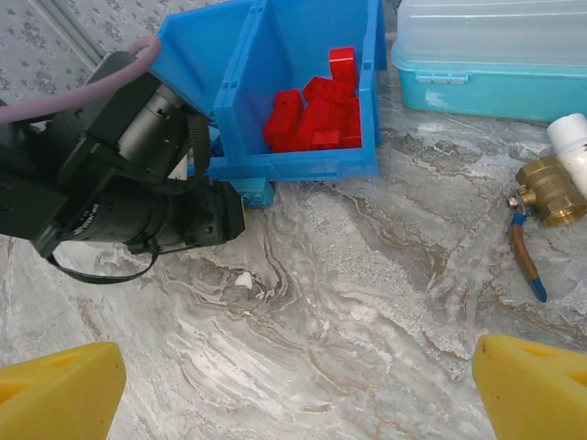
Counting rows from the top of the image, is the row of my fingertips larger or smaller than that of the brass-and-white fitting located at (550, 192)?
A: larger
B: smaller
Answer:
A: larger
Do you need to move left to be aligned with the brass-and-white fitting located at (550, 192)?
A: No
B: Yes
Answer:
A: No
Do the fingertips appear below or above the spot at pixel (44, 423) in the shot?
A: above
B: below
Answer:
A: above
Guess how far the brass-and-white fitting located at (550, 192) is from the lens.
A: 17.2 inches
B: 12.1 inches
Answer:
B: 12.1 inches
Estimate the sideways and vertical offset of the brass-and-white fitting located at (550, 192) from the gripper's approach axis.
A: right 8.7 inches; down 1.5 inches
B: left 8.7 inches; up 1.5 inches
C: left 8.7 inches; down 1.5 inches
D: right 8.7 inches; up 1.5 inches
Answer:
A: right 8.7 inches; down 1.5 inches
